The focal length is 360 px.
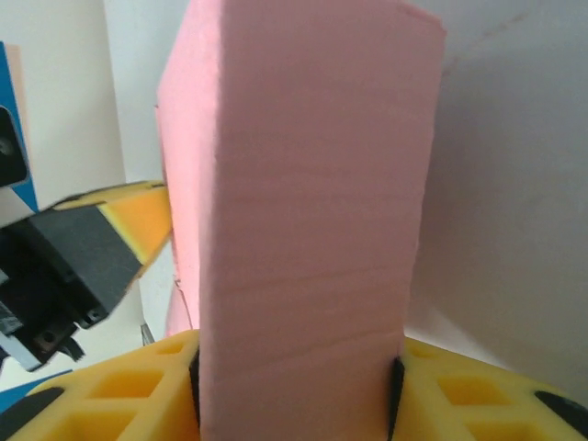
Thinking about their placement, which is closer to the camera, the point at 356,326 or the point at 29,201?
the point at 356,326

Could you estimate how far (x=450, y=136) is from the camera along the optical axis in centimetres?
9.2

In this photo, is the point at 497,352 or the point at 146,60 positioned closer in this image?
the point at 497,352

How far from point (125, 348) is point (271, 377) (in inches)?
29.05

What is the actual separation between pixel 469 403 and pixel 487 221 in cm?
4.2

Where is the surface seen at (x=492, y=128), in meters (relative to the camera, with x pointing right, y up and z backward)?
(0.046, 0.021, -0.083)

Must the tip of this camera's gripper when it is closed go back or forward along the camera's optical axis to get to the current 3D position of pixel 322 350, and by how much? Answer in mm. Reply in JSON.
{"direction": "back", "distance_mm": 25}

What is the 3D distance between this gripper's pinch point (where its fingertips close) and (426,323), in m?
0.04

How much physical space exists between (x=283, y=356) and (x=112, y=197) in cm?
15.1

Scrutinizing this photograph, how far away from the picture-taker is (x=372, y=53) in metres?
0.06

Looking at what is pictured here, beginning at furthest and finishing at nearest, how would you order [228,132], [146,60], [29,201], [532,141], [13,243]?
[29,201] → [146,60] → [13,243] → [532,141] → [228,132]

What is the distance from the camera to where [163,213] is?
0.608ft

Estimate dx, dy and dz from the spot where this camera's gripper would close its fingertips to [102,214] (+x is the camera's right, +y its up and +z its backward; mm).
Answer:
(-91, 36, -76)

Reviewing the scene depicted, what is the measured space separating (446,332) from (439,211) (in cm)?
3.5

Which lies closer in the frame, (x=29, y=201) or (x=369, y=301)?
(x=369, y=301)

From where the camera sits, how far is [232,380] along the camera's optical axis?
62 mm

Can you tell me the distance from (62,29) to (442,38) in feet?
2.10

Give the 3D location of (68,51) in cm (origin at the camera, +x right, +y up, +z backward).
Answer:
(-33.7, 25.4, -53.9)

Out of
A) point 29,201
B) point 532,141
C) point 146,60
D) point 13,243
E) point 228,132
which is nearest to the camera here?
point 228,132

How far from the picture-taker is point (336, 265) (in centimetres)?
6.6

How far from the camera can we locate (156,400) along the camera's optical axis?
2.39 inches

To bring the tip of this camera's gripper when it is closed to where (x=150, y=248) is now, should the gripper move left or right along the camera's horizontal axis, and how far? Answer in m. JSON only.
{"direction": "left", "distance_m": 0.072}

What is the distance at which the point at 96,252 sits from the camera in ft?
0.57

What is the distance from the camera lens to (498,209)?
8.5cm

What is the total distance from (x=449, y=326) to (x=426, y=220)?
3.0cm

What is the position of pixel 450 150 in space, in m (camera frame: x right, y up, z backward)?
(0.041, 0.018, -0.093)

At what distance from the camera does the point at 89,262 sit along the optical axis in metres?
0.18
